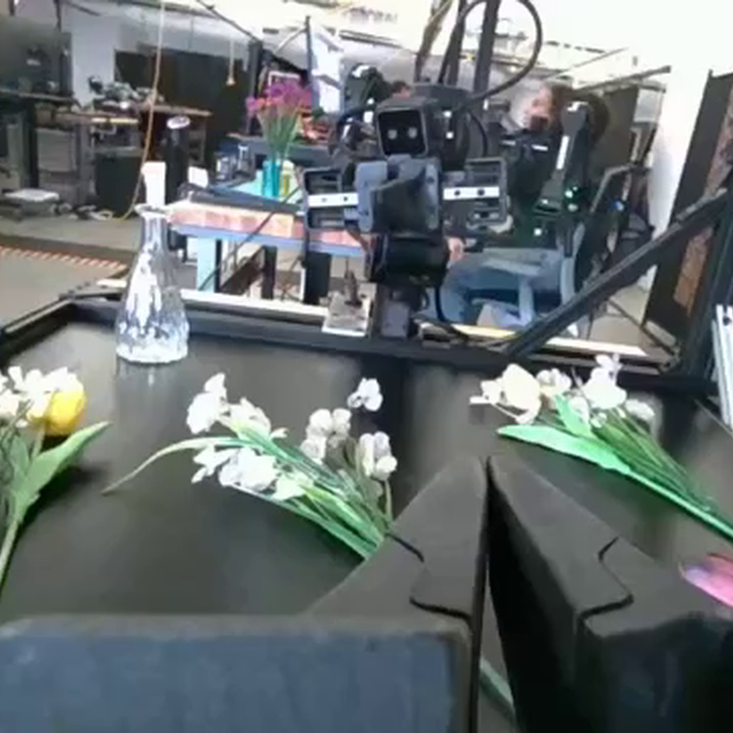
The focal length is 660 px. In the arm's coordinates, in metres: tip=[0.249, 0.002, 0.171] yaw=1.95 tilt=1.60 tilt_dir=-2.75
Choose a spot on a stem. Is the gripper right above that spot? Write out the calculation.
Stem: pixel (11, 530)
Spot straight below the gripper: below the picture
Offset right in the picture ≈ -0.230 m
Offset up in the picture ≈ 0.225 m
Picture right, in the arm's axes = (cos(yaw), sin(yaw)) = (cos(1.95), sin(1.95)) = (-0.370, 0.929)
Picture up, in the arm's axes = (-sin(yaw), cos(yaw)) = (-0.929, -0.370)
Move = offset right × picture right + offset up × picture up = -0.230 × (-0.370, 0.929) + 0.225 × (-0.929, -0.370) = (-0.124, -0.297) m
Target = tip + move = (0.249, 0.002) + (-0.124, -0.297) = (0.125, -0.295) m
Distance to move = √((-0.124)² + (-0.297)²) = 0.322 m
Lined up (within 0.02 m)? 0.322 ≥ 0.02, so no
